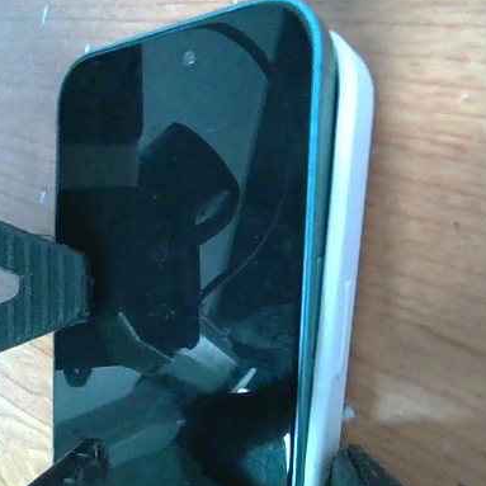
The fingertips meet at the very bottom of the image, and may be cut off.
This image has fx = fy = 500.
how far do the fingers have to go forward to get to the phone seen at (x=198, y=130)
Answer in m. 0.033 metres.
